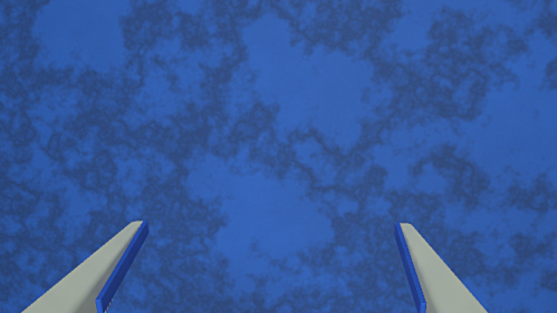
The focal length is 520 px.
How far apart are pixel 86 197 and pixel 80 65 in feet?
0.22

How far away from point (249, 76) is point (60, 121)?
0.330 ft

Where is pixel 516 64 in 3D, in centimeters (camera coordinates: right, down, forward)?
(10.9, -4.3, 23.3)

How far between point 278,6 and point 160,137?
8.7 centimetres

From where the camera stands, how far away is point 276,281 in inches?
10.12

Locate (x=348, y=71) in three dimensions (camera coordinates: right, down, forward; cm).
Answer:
(3.3, -4.0, 24.4)

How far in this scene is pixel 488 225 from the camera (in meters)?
0.24

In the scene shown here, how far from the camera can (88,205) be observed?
0.880 feet

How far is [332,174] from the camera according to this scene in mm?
249

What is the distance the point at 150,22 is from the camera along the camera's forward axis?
0.842 feet

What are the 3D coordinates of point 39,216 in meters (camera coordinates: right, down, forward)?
(-0.124, 0.031, 0.273)

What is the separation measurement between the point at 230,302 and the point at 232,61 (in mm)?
120

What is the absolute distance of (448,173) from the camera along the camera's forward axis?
0.24 meters

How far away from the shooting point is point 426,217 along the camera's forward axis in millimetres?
244

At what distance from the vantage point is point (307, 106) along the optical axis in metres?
0.25

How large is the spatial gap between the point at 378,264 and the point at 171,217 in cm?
10.6

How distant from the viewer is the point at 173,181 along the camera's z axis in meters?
0.26
